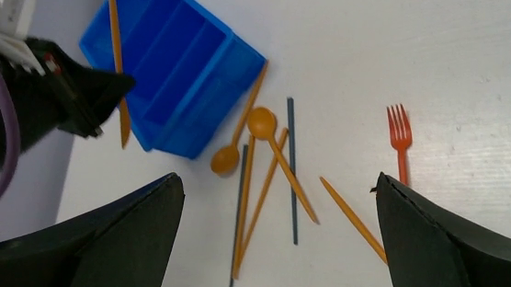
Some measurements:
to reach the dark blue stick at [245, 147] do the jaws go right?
No.
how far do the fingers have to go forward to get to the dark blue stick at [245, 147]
The fingertips would draw level with the dark blue stick at [245, 147] after a forward move of 0.228 m.
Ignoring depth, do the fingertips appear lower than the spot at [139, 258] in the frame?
No.
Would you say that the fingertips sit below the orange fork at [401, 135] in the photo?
Yes.
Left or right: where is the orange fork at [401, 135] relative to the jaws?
Horizontally, the orange fork at [401, 135] is offset from the gripper to the right.
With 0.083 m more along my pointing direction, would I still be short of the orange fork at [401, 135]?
Yes.
